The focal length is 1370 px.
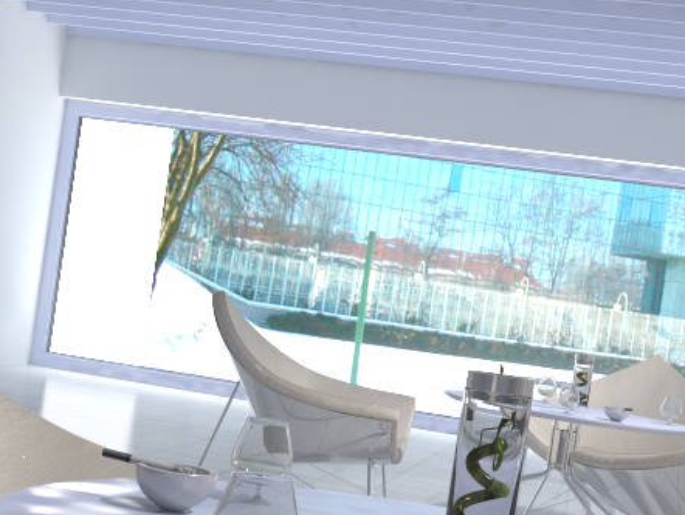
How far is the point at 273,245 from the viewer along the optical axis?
38.0 feet

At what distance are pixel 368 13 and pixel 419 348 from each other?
3770mm

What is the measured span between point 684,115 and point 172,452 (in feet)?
15.3

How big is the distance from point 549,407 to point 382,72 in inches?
215

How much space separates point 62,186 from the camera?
33.6ft

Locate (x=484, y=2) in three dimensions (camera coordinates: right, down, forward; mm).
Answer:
(746, -1341, 7393)

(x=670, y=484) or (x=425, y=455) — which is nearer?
(x=670, y=484)

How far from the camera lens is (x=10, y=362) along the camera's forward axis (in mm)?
9869

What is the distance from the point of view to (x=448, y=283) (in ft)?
36.9

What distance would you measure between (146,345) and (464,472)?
1068 centimetres

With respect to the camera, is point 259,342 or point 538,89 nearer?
point 259,342

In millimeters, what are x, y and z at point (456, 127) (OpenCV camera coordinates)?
(778, -882, 9537)

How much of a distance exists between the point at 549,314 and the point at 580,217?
803 mm

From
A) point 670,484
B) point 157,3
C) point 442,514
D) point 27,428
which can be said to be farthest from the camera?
point 157,3

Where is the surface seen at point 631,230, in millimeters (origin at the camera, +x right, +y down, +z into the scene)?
(2285, -208, 11005)

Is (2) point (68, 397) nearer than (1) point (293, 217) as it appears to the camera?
Yes

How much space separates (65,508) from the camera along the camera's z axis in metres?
1.27

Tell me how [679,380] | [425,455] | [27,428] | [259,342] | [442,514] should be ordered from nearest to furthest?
[442,514] → [27,428] → [259,342] → [679,380] → [425,455]

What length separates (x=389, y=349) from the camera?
11.3 meters

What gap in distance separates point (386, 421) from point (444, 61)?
17.2ft

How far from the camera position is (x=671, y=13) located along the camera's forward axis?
23.6ft

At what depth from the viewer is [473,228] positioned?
36.9 feet

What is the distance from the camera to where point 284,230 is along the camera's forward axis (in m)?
11.6
